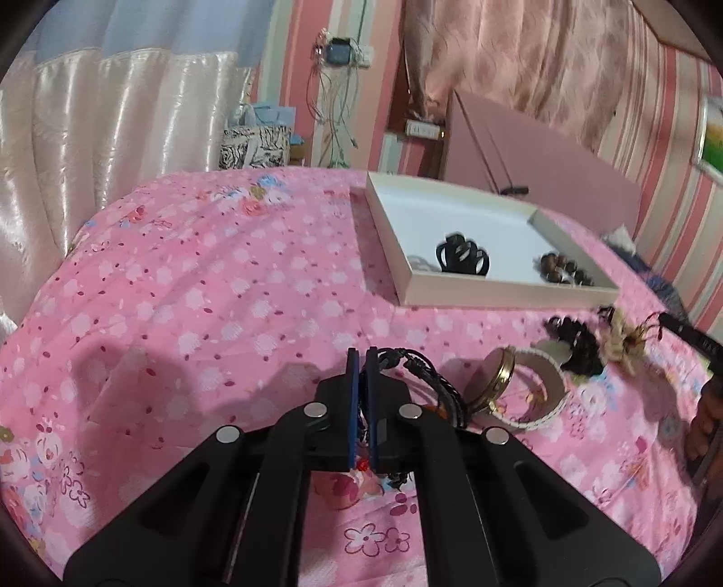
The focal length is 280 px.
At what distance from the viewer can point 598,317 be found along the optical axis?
257 mm

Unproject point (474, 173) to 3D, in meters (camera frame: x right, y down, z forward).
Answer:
(0.480, -0.485, 1.051)

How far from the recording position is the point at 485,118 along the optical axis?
37.08 inches

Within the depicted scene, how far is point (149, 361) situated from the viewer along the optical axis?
13.0 centimetres

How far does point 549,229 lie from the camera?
0.401 meters

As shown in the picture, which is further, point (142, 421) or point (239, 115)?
point (239, 115)

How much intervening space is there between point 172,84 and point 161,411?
54.6 cm

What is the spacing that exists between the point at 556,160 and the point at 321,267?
1500 mm

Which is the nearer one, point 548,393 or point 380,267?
point 548,393

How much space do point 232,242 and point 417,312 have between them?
0.585 feet

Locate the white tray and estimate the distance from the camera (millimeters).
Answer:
(497, 289), 216 millimeters

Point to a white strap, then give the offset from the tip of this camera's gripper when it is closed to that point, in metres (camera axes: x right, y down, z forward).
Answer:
[519, 389], offset (0.113, 0.037, 0.036)

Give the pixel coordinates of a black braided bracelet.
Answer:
(429, 379)

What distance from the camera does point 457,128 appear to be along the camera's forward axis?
0.946 meters

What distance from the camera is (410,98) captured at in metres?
0.938

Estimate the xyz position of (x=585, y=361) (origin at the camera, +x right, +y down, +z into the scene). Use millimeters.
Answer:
(189, 62, 174)

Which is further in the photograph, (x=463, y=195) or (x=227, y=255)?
(x=463, y=195)

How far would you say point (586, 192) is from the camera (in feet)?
3.910

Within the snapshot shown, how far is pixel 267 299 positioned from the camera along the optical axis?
0.200 m

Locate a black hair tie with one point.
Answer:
(461, 258)

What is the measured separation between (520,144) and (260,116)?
112.3cm
